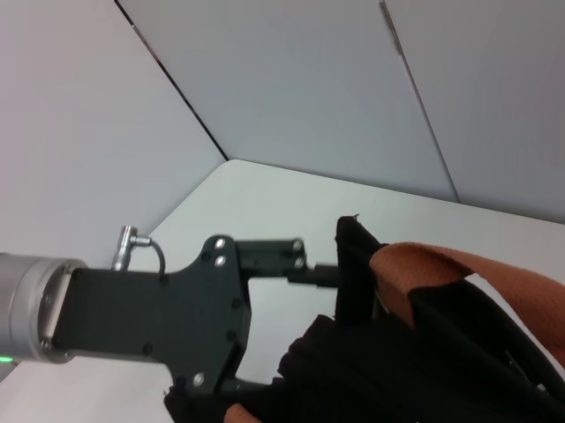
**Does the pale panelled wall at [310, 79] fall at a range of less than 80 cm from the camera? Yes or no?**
Yes

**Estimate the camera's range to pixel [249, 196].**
Approximately 70.8 cm

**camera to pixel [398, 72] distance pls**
Approximately 44.7 cm

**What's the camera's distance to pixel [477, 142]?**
Approximately 45.3 cm

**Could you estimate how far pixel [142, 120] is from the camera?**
Approximately 73.0 cm

